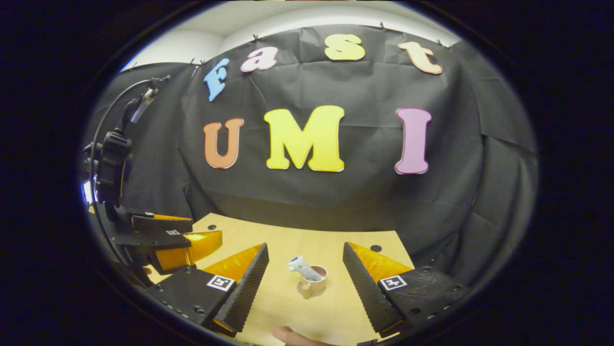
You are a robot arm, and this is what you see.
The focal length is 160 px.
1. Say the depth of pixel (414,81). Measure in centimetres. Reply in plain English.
Close to 44.7 cm.
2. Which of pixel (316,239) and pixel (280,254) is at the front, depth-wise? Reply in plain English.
Should be pixel (280,254).
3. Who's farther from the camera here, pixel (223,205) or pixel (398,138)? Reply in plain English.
Pixel (223,205) is further away.
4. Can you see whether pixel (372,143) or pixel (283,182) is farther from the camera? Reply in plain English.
I'd go with pixel (283,182).
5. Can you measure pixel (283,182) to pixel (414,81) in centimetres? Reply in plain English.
Best guess: 86.2 cm.
